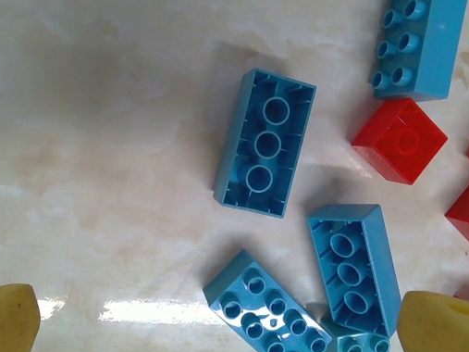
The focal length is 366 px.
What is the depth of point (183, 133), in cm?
18.3
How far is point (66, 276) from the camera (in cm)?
17.9
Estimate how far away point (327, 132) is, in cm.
19.7
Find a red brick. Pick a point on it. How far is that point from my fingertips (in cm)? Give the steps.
Where the fingertips would meet: pixel (218, 306), depth ≈ 9.4 cm
Red brick: pixel (400, 140), depth ≈ 18.2 cm
Forward = object depth - fingertip depth = 18.2 - 9.4 = 8.8 cm
Right of the fingertips ≈ 9.2 cm
Down from the fingertips ≈ -5.1 cm
Total distance = √(forward² + right² + down²) = √(8.8² + 9.2² + (-5.1)²) = 13.7 cm
